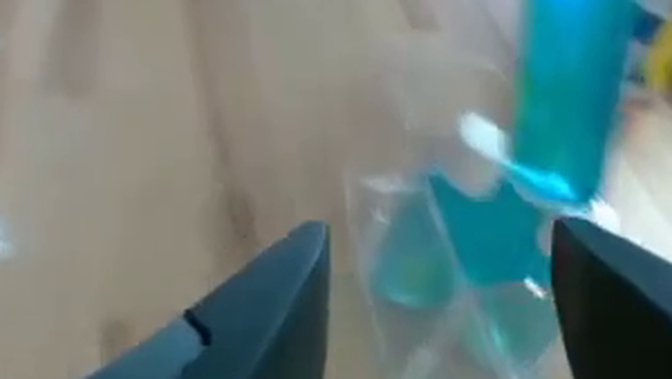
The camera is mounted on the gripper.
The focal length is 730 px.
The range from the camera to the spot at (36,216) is 12.2 in.
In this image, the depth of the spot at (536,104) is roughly 7.1 in.
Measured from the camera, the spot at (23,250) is 11.7 in away.
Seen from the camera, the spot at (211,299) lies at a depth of 3.1 in.
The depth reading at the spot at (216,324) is 2.9 in.
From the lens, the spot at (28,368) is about 10.5 in away.
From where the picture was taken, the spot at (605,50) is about 6.6 in away.
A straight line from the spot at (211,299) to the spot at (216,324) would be 0.3 in long.
